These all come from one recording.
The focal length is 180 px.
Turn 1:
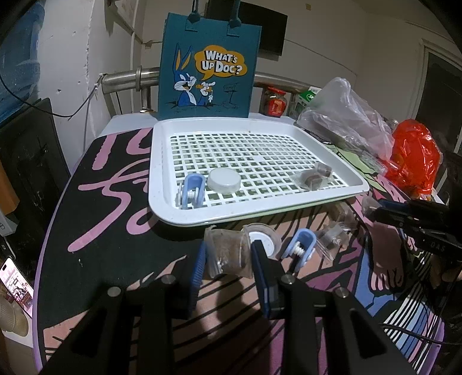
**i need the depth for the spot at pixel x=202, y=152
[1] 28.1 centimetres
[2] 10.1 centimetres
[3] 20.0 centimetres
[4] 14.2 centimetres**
[1] 28.1 centimetres

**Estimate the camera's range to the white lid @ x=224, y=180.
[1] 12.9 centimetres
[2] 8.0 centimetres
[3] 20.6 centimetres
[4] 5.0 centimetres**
[3] 20.6 centimetres

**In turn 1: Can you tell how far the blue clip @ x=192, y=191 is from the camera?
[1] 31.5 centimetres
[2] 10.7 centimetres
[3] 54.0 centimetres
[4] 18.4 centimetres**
[4] 18.4 centimetres

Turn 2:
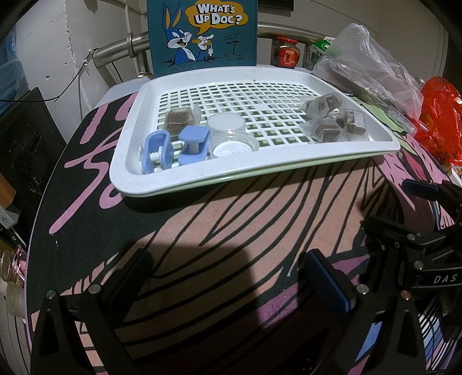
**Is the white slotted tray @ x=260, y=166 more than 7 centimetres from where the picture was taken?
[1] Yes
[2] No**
[1] Yes

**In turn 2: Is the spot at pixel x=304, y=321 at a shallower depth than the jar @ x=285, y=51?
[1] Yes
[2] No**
[1] Yes

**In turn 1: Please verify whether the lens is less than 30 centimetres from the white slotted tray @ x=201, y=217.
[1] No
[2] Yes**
[2] Yes

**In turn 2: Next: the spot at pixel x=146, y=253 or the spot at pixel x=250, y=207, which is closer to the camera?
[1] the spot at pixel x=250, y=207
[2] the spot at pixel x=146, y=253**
[2] the spot at pixel x=146, y=253

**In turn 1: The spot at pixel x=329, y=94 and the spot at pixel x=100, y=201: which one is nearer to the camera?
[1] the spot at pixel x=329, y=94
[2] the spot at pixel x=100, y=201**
[2] the spot at pixel x=100, y=201

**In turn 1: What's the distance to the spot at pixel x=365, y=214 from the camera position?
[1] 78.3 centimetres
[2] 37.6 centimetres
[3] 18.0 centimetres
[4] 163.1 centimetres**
[3] 18.0 centimetres

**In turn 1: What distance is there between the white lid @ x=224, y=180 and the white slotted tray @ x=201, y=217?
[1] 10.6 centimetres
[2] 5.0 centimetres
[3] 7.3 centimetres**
[3] 7.3 centimetres

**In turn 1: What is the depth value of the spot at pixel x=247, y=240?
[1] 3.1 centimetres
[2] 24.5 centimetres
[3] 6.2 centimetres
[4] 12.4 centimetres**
[4] 12.4 centimetres

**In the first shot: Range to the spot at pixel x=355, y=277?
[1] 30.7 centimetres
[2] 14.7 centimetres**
[2] 14.7 centimetres

